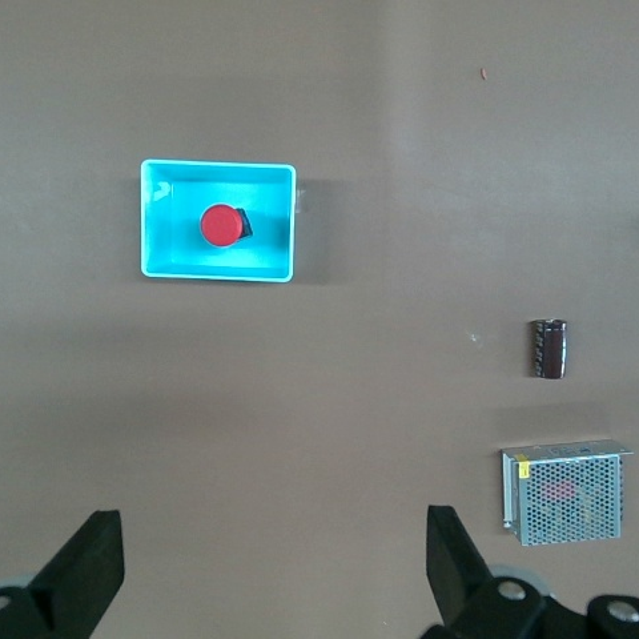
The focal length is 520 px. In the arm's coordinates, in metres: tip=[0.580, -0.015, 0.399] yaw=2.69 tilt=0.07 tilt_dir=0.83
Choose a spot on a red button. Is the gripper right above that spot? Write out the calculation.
Red button: at (221, 225)
Where the gripper would land: (308, 325)
Offset right in the image ≈ -0.076 m
Offset up in the image ≈ 0.106 m
Image right, in the arm's axes = (cos(yaw), sin(yaw)) = (cos(2.69), sin(2.69)) = (-0.900, 0.436)
Image up, in the arm's axes = (-sin(yaw), cos(yaw)) = (-0.436, -0.900)
Move = offset right · image right + offset up · image up = -0.076 · (-0.900, 0.436) + 0.106 · (-0.436, -0.900) = (0.022, -0.129) m
Goal = tip + move = (0.580, -0.015) + (0.022, -0.129) = (0.602, -0.144) m
Distance to move = √(0.022² + (-0.129)²) = 0.131 m
Lined up (within 0.02 m)? 0.131 ≥ 0.02, so no
